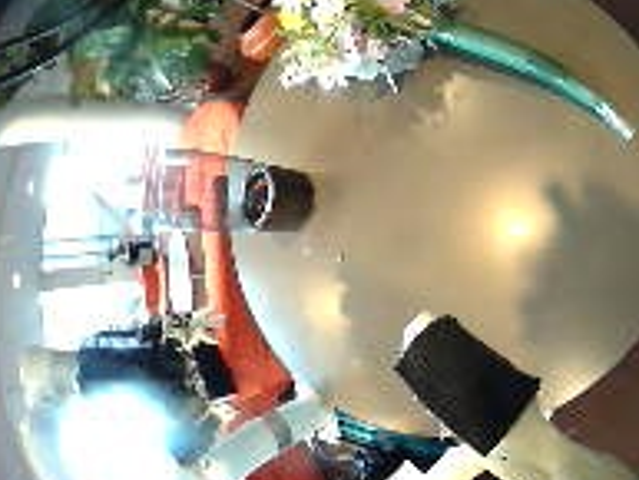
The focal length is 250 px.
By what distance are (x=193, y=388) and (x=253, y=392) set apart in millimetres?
1089

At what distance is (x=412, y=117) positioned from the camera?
12.75 inches

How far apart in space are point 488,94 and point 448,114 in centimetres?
5.8

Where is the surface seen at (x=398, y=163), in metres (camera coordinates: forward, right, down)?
(0.338, 0.107, -0.110)

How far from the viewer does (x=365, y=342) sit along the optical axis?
37.1 cm

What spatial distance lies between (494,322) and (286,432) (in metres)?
0.481

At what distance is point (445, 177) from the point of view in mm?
288

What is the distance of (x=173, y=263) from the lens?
91.57 inches

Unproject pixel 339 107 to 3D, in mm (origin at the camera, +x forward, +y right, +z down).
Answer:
(424, 27, -235)

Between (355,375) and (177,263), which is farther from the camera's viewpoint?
(177,263)

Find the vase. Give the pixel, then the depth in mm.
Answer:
(273, 200), 407 mm

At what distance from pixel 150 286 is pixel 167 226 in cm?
369.4

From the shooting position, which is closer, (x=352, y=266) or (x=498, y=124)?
(x=498, y=124)

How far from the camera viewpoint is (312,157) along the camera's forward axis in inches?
18.40

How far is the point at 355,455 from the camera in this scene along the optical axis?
47.3 centimetres

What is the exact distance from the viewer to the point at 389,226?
1.137 feet

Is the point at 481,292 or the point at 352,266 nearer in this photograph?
the point at 481,292

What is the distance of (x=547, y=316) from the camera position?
190mm
